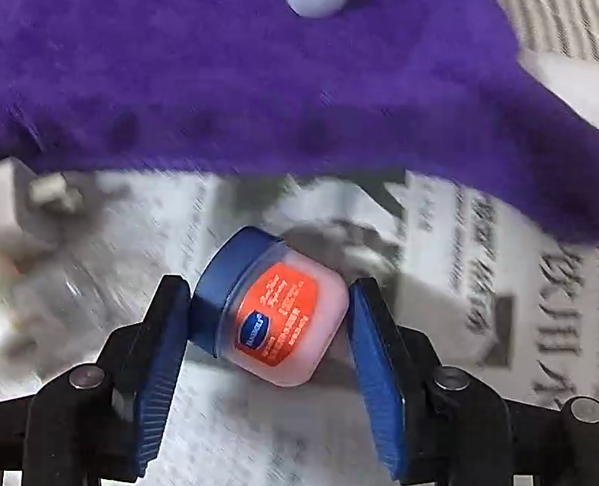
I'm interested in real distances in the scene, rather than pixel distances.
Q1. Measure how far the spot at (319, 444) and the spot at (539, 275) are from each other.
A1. About 3.2 in, straight-line.

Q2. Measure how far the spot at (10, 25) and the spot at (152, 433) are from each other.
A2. About 7.6 in, straight-line.

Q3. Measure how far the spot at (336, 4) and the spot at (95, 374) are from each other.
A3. About 5.6 in, straight-line.

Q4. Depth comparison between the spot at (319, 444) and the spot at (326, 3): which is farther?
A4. That would be the spot at (326, 3).

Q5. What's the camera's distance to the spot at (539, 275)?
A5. I'd estimate 5.1 in.

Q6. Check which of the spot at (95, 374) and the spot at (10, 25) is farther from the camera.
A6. The spot at (10, 25) is the more distant one.

